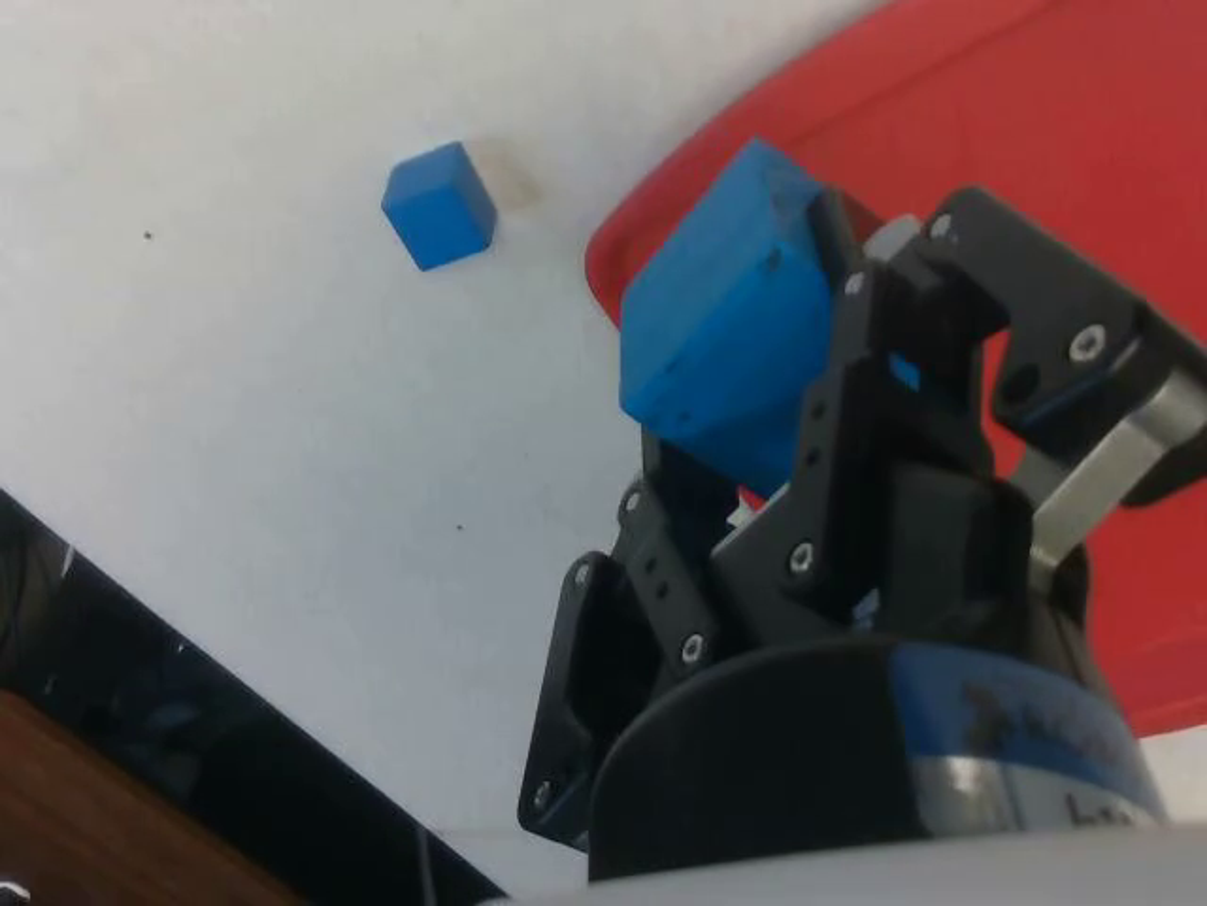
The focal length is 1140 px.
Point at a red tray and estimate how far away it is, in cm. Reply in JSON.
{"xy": [1062, 104], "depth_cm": 38.6}
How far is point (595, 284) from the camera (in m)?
0.429
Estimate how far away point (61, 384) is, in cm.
50.1
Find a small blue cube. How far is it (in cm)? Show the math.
Position in the image: (438, 206)
Opposite edges: (413, 158), (463, 256)
Span in the image = √((463 - 413)² + (256 - 158)²) = 110 px
Physical span ≈ 4.0 cm
Distance = focal length × physical span / span in the image = 1140 × 4.0 / 110 = 41.5 cm
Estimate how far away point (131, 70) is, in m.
0.403
